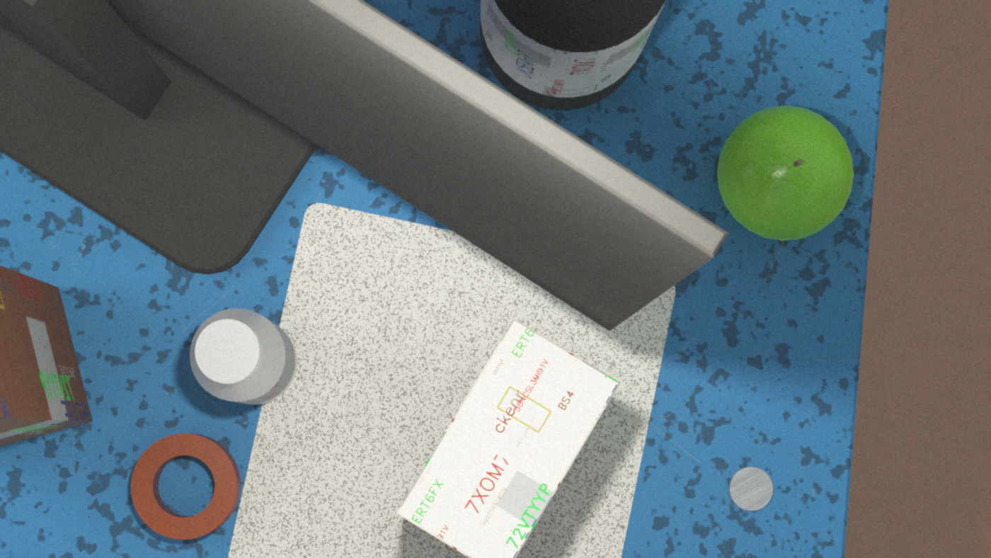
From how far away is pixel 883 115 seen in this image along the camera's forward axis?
1.979 metres

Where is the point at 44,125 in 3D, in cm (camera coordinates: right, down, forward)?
(-23.8, -8.1, 101.3)

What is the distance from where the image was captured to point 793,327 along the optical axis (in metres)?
1.022

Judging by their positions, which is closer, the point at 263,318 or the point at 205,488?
the point at 263,318

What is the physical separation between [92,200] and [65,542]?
0.590ft

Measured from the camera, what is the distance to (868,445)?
1.950 metres

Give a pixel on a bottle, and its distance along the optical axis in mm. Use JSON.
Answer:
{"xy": [243, 357], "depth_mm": 893}

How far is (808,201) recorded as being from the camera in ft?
3.176

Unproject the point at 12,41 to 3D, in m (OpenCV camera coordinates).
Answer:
(-0.256, -0.126, 1.017)

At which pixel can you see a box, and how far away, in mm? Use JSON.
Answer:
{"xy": [508, 446], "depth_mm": 854}

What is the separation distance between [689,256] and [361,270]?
49.3 cm

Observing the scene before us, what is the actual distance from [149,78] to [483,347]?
0.730 ft

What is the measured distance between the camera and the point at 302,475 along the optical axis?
101.1cm

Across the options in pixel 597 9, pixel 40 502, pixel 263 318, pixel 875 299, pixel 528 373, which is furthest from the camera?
pixel 875 299

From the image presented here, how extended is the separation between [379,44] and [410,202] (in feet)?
1.138

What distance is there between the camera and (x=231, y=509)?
3.248ft

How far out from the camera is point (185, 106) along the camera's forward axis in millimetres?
1016

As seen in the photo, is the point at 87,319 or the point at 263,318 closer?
the point at 263,318

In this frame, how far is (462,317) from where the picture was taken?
1.019m
